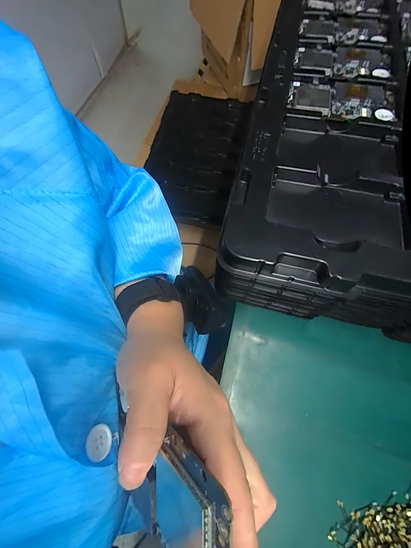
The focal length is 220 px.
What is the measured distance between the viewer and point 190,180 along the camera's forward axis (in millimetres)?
696

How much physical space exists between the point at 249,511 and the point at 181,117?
38.18 inches

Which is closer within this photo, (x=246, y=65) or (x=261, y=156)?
(x=261, y=156)

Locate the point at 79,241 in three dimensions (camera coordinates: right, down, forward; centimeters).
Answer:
(-7.7, -2.0, 13.6)

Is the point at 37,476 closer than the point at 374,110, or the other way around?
the point at 37,476

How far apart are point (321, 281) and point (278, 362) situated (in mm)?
116

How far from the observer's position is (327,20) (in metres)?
0.35

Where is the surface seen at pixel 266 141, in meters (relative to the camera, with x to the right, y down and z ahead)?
(0.065, -0.142, 0.240)

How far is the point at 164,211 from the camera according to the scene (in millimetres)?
253

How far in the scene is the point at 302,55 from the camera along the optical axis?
31.3 centimetres

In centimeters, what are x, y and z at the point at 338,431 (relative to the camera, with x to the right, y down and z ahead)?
(13.8, 16.4, 23.2)

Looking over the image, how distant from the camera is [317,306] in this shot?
0.769 ft

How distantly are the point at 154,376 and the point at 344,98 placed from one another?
372 millimetres

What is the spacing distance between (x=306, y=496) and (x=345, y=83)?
46.9 centimetres

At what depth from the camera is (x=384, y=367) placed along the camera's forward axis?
252mm

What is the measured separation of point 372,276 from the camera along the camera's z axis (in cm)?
18.2

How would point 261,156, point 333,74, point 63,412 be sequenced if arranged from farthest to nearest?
point 333,74, point 261,156, point 63,412

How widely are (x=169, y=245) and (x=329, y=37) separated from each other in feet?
1.28

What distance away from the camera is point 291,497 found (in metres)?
0.21

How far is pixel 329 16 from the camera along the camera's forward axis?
352mm

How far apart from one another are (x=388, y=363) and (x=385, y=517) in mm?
137

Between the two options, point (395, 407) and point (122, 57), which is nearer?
point (395, 407)

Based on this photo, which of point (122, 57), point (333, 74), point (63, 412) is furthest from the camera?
point (122, 57)
